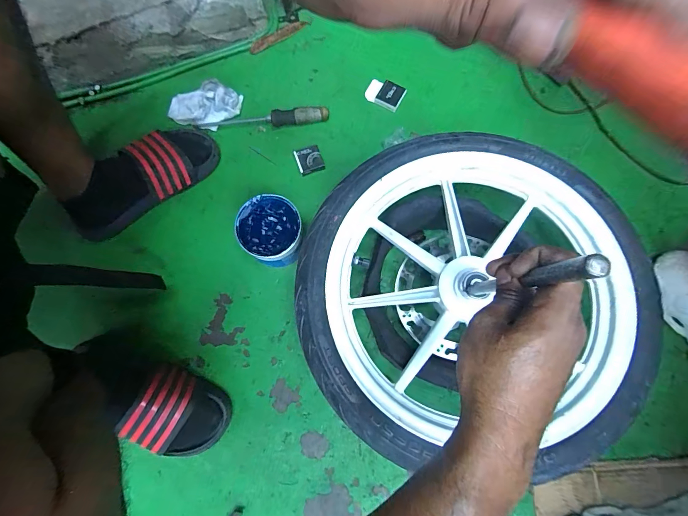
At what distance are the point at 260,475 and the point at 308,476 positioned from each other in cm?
7.5

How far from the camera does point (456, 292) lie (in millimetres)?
440

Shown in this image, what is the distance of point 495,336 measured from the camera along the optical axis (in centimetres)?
22.0

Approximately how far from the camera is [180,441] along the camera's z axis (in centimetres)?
50.6

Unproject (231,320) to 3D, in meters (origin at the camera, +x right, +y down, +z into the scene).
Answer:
(-0.194, 0.108, 0.572)

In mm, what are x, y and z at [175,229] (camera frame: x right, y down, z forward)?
(-304, -52, 598)

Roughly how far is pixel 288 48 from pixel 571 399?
769 mm

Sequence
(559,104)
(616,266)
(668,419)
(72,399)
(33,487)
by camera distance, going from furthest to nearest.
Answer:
1. (559,104)
2. (668,419)
3. (72,399)
4. (616,266)
5. (33,487)

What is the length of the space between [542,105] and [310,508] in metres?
0.829

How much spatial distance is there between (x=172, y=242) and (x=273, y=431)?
36.9cm

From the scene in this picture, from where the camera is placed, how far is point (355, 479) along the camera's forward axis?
0.521 m

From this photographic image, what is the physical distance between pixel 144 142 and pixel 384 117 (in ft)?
1.447

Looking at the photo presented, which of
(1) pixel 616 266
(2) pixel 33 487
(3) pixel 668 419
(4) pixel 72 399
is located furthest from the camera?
(3) pixel 668 419

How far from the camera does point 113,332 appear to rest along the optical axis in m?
0.536

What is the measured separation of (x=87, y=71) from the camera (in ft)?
2.128

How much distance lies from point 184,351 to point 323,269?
0.984 feet

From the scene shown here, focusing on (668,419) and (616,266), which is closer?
(616,266)

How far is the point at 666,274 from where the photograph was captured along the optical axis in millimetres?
546

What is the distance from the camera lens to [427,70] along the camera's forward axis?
2.197 feet

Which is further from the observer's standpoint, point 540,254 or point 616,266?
point 616,266

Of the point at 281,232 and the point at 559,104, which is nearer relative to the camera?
the point at 281,232

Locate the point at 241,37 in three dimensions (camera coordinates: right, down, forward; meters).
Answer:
(-0.213, -0.457, 0.688)

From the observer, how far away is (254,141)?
0.641m
